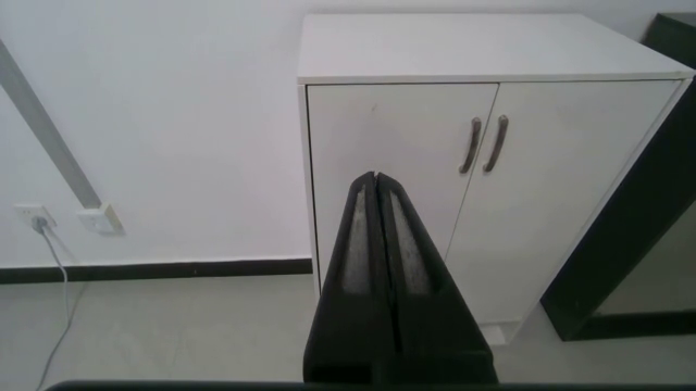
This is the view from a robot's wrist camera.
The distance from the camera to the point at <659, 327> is 1.051 meters.
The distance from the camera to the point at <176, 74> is 0.705 meters.
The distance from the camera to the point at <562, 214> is 0.632 meters.
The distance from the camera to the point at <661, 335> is 1.028 meters.
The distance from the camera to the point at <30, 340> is 0.997 meters.
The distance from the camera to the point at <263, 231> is 1.025 meters.
